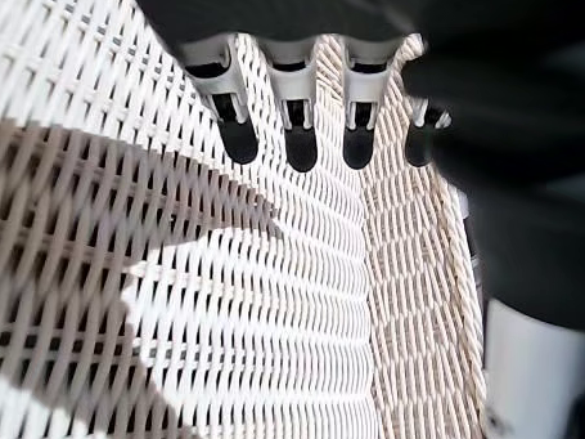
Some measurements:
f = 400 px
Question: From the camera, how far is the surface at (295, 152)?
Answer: Approximately 143 mm.

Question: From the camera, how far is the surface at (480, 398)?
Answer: Approximately 186 mm.

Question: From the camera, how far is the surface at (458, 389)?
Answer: Approximately 193 mm.

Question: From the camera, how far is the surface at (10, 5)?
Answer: Approximately 123 mm.

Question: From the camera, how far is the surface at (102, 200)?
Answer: Approximately 123 mm.

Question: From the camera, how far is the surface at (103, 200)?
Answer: Approximately 123 mm.

